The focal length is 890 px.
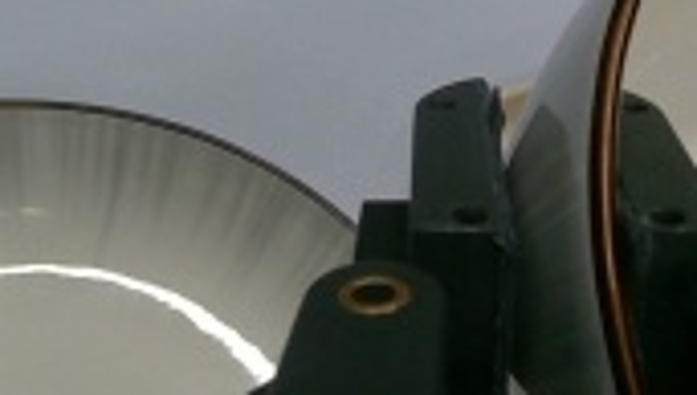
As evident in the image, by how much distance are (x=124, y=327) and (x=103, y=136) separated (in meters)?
0.041

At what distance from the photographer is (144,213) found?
0.196 meters

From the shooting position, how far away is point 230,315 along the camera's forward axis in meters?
0.197

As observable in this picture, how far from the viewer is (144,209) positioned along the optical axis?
0.643 feet

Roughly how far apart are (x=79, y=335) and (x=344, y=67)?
0.098 metres

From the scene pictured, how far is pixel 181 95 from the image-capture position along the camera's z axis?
9.17 inches

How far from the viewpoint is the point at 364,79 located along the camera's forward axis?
0.243 metres

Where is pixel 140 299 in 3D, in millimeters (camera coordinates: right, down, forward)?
(-44, 21, 198)

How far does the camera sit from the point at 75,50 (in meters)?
0.235

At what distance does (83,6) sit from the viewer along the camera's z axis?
242 mm

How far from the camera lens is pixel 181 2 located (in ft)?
0.810

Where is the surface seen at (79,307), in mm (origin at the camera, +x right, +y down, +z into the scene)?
(-56, 22, 196)

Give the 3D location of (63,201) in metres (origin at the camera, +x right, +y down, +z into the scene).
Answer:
(-0.059, 0.000, 0.195)

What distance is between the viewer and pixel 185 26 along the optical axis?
243mm
